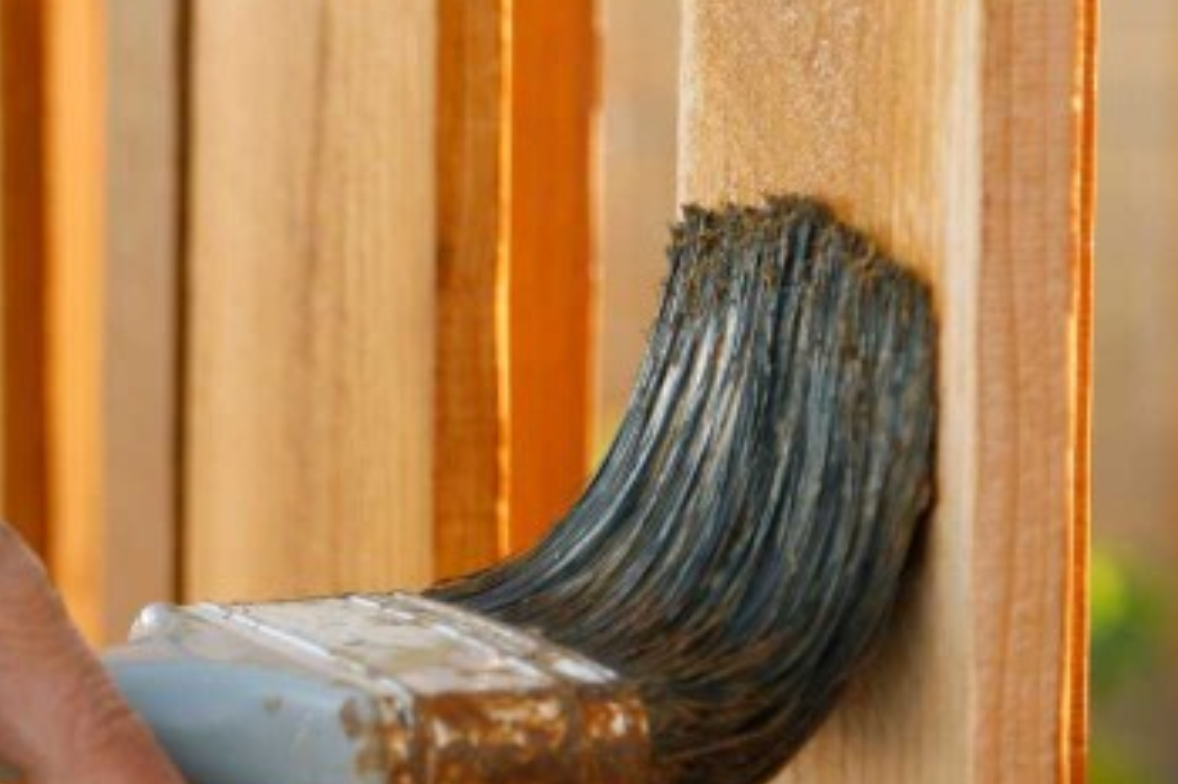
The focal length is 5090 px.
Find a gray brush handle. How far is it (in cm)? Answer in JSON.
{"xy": [230, 731], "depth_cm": 70.1}
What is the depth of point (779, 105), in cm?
72.3
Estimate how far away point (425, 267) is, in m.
0.901
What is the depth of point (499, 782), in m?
0.663
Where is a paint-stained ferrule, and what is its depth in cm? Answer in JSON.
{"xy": [425, 711], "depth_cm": 66.2}
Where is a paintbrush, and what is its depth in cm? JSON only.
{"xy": [614, 590], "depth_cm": 71.6}
